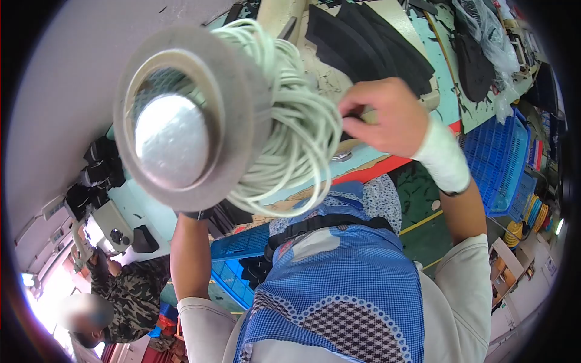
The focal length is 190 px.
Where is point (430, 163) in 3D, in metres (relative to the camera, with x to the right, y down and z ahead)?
(0.147, -0.014, 0.150)

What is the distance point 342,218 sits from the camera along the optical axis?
31.5 cm

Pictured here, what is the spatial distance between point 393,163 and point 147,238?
90.6 centimetres

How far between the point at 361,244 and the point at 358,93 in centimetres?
21.5

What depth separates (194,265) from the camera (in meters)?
0.230

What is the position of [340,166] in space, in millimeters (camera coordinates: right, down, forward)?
(121, -26, 425)

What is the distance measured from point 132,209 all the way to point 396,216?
893mm

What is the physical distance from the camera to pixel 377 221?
1.075 ft

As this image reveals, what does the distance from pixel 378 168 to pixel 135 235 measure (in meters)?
0.906

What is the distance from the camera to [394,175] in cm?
124.6

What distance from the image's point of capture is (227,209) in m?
0.476

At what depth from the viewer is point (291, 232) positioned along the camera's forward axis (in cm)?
34.2

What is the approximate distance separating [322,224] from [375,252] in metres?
0.107

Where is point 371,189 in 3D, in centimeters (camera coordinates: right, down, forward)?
(17.9, 2.7, 37.6)

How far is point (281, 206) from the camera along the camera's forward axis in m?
0.475

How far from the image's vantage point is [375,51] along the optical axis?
0.179 metres

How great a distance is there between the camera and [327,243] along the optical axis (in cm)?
28.3
